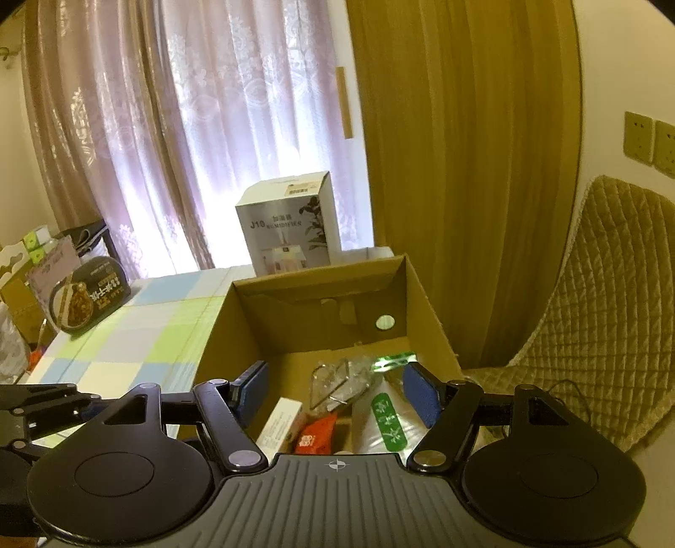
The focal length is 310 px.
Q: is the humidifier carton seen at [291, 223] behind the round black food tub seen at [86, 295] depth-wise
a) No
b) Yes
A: a
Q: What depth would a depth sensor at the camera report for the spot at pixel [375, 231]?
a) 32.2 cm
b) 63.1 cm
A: b
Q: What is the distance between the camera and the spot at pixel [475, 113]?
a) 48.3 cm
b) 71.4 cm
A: a
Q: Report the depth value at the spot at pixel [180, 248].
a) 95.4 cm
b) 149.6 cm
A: b
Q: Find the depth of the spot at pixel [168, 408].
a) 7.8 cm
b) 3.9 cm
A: a
